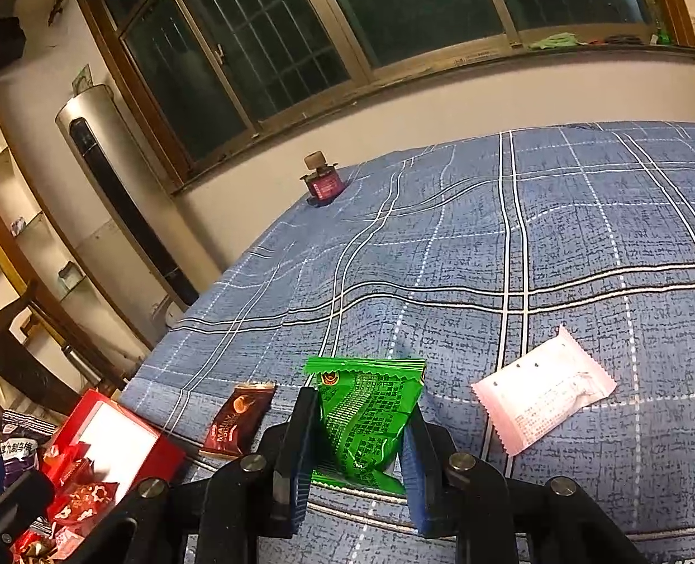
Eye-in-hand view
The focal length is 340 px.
- Find the distance between the spot at <336, 12> and the camera.
[A] 2.219 metres
[B] 4.620 metres
[C] 9.618 metres
[D] 1.066 metres
- D
- Could you estimate how far the spot at <169, 140> is from the camera?
[A] 1.756 metres
[B] 1.223 metres
- A
- Estimate the camera's range to the spot at <355, 306>.
[A] 0.673 metres
[B] 0.265 metres
[C] 0.422 metres
[D] 0.166 metres
- B
- does the spot at <557, 389> sit further than 0.26 metres away from the lens
[A] No
[B] Yes
- A
